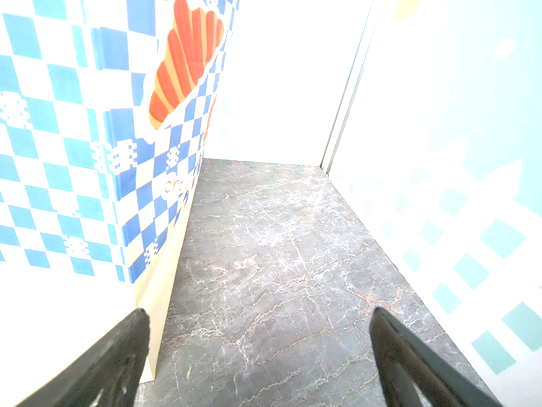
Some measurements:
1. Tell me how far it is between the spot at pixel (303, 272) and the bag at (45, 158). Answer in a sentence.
As the crow flies, the spot at pixel (303, 272) to the bag at (45, 158) is 250mm.
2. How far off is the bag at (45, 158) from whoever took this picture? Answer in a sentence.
Measured from the camera, the bag at (45, 158) is 86mm away.
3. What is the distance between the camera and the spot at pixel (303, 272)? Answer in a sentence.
The spot at pixel (303, 272) has a depth from the camera of 279mm.
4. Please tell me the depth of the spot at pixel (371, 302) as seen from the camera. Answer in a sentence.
The range from the camera to the spot at pixel (371, 302) is 268mm.
